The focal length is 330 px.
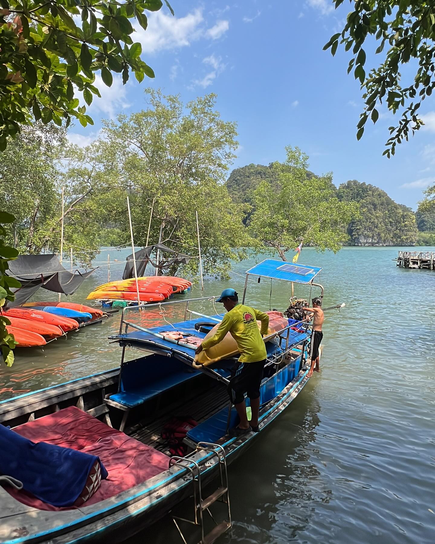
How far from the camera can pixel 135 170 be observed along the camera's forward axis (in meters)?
24.3

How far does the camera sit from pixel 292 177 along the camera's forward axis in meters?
29.5

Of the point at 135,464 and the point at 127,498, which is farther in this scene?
the point at 135,464

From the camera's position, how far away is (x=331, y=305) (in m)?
19.8

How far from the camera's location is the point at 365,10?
2.81m

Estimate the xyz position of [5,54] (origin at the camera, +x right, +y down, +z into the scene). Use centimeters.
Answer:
(-150, -154, 233)

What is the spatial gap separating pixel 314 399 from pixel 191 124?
23232mm

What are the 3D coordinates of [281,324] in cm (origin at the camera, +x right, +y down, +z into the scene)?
(143, 117, 730)

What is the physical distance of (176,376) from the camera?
6539 mm

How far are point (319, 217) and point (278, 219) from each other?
3.60m

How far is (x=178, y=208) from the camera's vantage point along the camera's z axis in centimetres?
2394

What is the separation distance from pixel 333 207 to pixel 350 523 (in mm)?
27646

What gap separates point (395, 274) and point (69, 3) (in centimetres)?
4247

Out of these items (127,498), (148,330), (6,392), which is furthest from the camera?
(6,392)

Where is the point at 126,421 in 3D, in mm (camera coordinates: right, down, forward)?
(-1569, 2575, 5680)

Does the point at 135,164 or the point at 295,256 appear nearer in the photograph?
the point at 295,256

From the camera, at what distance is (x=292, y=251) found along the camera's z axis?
37750 millimetres

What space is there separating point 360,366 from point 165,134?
2117 cm

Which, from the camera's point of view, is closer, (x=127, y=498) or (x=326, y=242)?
(x=127, y=498)

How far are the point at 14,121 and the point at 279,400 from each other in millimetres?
6005

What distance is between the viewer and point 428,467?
222 inches

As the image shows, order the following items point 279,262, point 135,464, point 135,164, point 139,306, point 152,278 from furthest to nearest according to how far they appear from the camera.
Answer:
point 135,164
point 152,278
point 279,262
point 139,306
point 135,464

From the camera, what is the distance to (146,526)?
353 centimetres
